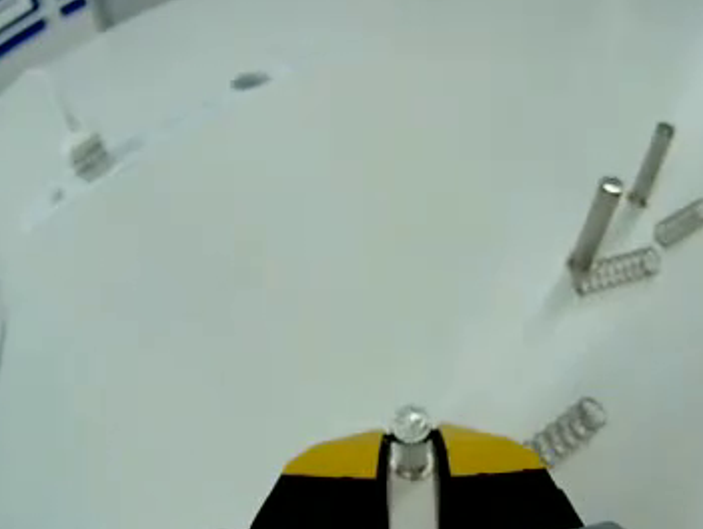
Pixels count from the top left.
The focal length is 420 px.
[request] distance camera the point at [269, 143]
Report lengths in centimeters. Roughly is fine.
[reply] 30 centimeters
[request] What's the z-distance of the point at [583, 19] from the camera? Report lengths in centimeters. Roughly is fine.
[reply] 44 centimeters
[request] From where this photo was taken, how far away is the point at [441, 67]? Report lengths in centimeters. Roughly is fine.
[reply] 35 centimeters
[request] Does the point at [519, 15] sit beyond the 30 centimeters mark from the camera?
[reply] yes
